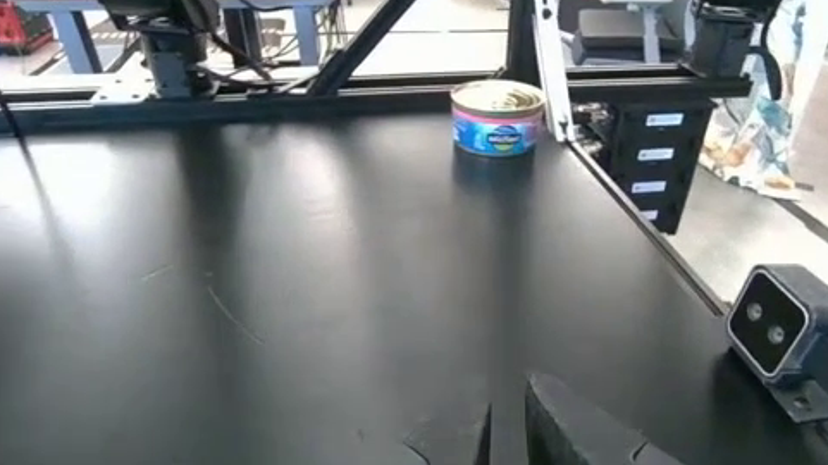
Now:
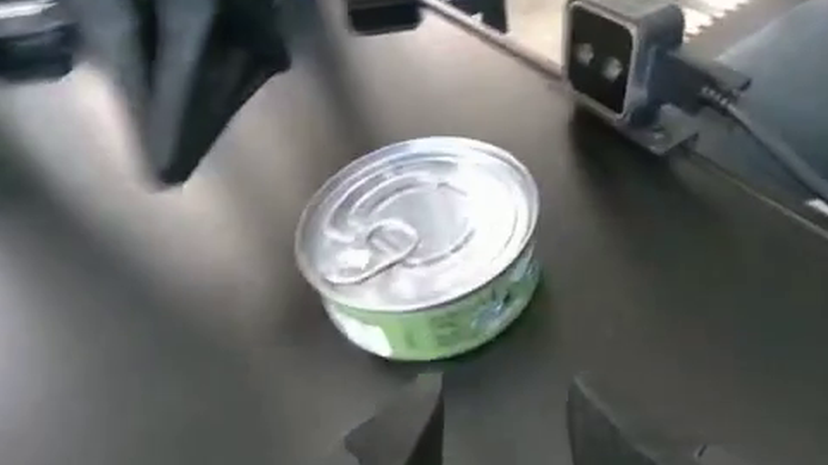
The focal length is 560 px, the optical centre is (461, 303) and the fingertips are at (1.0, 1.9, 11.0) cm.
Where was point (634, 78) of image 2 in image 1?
[794, 351]
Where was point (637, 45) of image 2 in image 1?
[806, 328]
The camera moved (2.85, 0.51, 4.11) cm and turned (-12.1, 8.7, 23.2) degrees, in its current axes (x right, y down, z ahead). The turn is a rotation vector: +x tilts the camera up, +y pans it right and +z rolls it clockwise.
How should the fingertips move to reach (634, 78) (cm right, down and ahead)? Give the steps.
Same point in image 1: (794, 351)
Lens distortion: small
Without the rotation = (794, 351) rotated by (12.1, -8.7, -23.2) degrees = (666, 123)
Disparity in y = 123 − 78 = 45 px
Pixels from centre = 123 − 303 = -180 px
Depth = (focal length × move down − pixels from centre × move ahead) ÷ disparity = (560 × 0.51 − (-180) × 4.11) ÷ 45 = (285.6 − (-739.8)) ÷ 45 = 1025.4 ÷ 45 = 22.8 cm
Right of the camera = (x − centre x) × depth ÷ focal length = (634 − 461) × 22.8 ÷ 560 = 7.0 cm
Down from the camera = (y − centre y) × depth ÷ focal length = (78 − 303) × 22.8 ÷ 560 = -9.2 cm
Offset = (right, down, depth) − fingertips = (7.0, -9.2, 22.8) − (1.0, 1.9, 11.0) = (6.0, -11.1, 11.8) cm
Between the fingers? no
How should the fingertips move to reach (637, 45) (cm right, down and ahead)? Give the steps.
Same point in image 1: (806, 328)
Lens distortion: small
Without the rotation = (806, 328) rotated by (12.1, -8.7, -23.2) degrees = (670, 97)
Disparity in y = 97 − 45 = 52 px
Pixels from centre = 97 − 303 = -206 px
Depth = (focal length × move down − pixels from centre × move ahead) ÷ disparity = (560 × 0.51 − (-206) × 4.11) ÷ 52 = (285.6 − (-846.66)) ÷ 52 = 1132.26 ÷ 52 = 21.8 cm
Right of the camera = (x − centre x) × depth ÷ focal length = (637 − 461) × 21.8 ÷ 560 = 6.9 cm
Down from the camera = (y − centre y) × depth ÷ focal length = (45 − 303) × 21.8 ÷ 560 = -10.0 cm
Offset = (right, down, depth) − fingertips = (6.9, -10.0, 21.8) − (1.0, 1.9, 11.0) = (5.9, -11.9, 10.8) cm
Between the fingers? no
